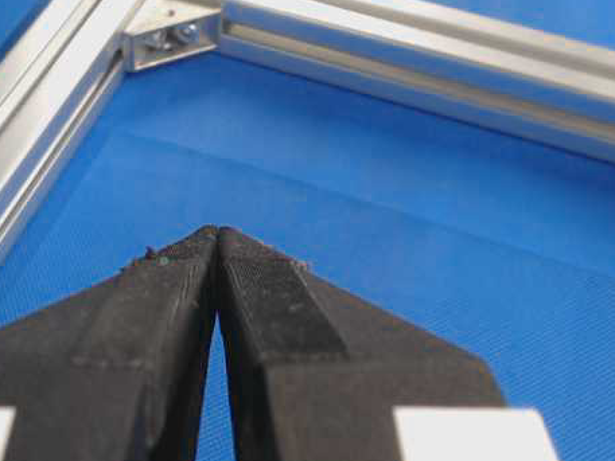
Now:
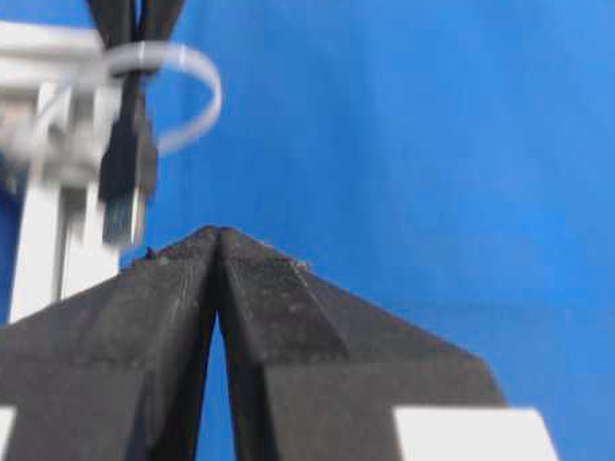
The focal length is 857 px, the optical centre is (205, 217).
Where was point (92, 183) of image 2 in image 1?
out of view
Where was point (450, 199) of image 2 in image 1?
out of view
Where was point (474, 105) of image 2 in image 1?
out of view
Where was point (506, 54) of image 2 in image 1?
out of view
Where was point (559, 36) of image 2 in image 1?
out of view
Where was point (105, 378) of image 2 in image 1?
on the gripper
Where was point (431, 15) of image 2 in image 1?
out of view
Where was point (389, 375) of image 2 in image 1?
on the gripper
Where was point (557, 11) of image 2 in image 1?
out of view
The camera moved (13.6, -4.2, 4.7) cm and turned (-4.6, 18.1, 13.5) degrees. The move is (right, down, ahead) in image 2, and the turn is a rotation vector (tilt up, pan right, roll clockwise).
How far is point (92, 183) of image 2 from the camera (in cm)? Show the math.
Match in image 1: out of view, so can't triangulate
Depth ≈ 26.5 cm
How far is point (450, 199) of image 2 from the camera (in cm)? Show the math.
Match in image 1: out of view, so can't triangulate
Depth ≈ 32.4 cm
